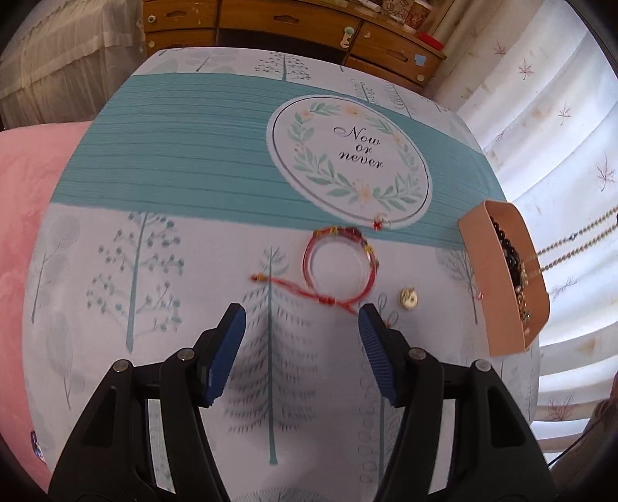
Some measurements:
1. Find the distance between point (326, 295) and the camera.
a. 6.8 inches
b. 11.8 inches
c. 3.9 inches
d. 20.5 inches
a
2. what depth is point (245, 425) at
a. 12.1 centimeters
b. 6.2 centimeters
a
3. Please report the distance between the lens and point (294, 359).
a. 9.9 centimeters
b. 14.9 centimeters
b
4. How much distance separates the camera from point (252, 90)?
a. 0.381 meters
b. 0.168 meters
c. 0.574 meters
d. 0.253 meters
d
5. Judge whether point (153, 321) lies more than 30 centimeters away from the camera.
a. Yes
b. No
b
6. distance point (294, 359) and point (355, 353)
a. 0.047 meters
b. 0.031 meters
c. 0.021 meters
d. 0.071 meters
a
